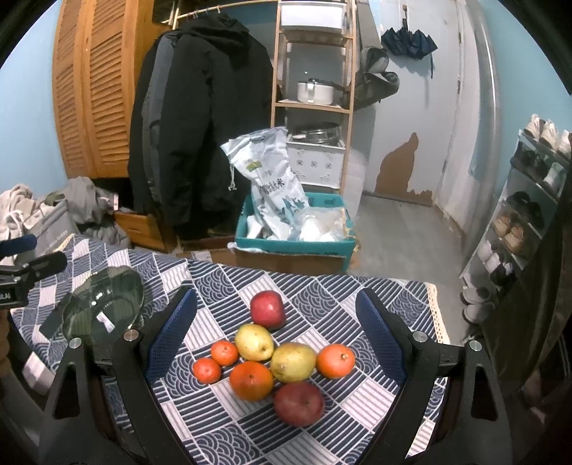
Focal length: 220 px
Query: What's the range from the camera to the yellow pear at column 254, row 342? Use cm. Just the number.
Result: 30.2
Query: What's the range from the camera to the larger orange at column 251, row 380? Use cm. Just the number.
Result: 25.9
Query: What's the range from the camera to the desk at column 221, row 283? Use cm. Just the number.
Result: 45.2
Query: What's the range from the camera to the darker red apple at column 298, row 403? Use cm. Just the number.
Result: 22.4
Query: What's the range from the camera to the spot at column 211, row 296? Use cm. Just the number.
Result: 42.8
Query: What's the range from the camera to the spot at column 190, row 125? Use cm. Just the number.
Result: 57.5
